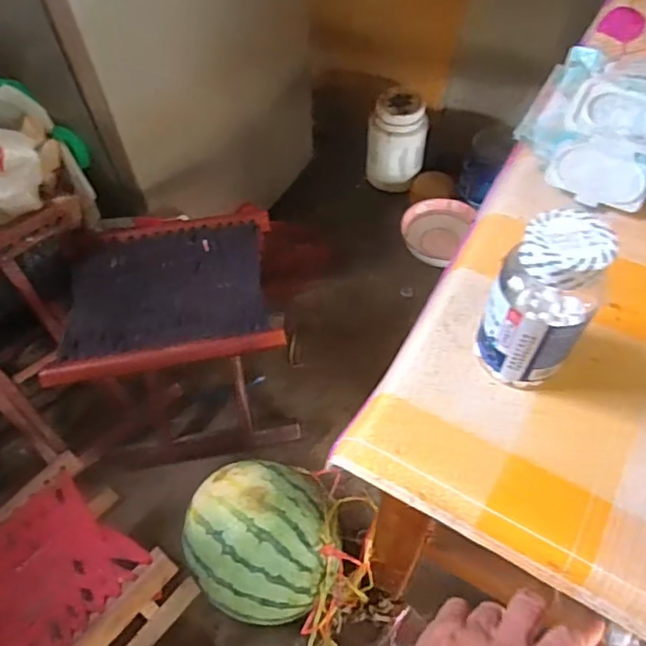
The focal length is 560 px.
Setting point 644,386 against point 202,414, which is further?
point 202,414

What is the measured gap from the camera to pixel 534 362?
0.37 metres

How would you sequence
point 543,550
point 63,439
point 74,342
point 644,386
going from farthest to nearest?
point 63,439 > point 74,342 > point 644,386 > point 543,550

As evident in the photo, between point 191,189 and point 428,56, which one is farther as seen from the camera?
point 428,56

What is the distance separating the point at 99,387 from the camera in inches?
39.79

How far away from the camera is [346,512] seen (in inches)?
33.92

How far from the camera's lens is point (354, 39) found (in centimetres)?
117.9

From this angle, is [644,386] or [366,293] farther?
[366,293]

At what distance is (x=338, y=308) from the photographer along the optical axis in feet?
3.74

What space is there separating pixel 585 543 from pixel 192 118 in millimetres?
1002

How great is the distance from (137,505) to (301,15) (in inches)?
38.76

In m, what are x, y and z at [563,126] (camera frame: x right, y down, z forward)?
(0.226, -0.185, 0.528)

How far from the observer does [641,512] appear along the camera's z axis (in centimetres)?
35.3

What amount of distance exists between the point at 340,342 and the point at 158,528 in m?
0.46

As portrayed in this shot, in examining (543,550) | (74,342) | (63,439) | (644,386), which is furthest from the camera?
(63,439)

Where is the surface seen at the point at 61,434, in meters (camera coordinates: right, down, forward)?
(-0.453, 0.193, 0.975)

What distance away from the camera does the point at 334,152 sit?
1288mm

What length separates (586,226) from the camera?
329 mm

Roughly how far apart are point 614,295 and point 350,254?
0.79 metres

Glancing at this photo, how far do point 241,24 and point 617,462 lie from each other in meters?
1.04

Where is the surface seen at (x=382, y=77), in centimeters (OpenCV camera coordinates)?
(13.0, -53.6, 122.7)

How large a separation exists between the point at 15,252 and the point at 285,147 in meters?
0.64

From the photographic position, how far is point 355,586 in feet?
2.29
